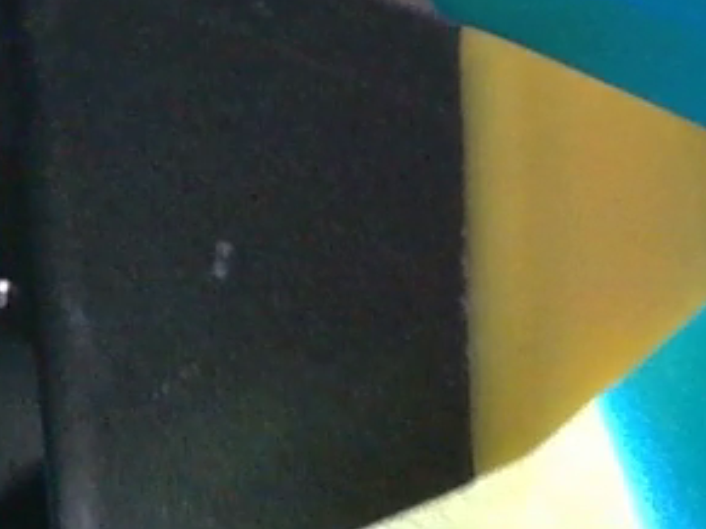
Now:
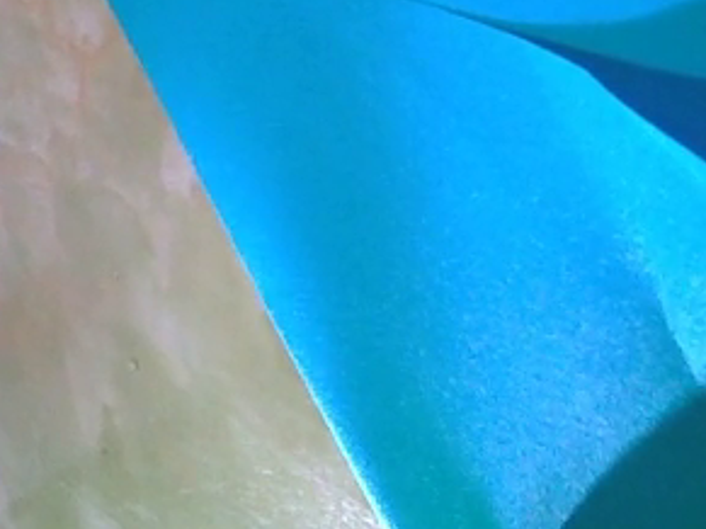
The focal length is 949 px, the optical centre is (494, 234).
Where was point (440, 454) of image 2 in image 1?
out of view
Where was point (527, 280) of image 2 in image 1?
out of view
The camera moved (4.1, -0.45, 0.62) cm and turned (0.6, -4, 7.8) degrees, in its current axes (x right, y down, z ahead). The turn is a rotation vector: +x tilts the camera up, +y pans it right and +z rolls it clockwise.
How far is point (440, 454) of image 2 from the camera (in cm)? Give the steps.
In image 1: out of view, so can't triangulate
Estimated depth ~ 9.8 cm
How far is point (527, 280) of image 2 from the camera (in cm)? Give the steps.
In image 1: out of view, so can't triangulate
Estimated depth ~ 8.4 cm
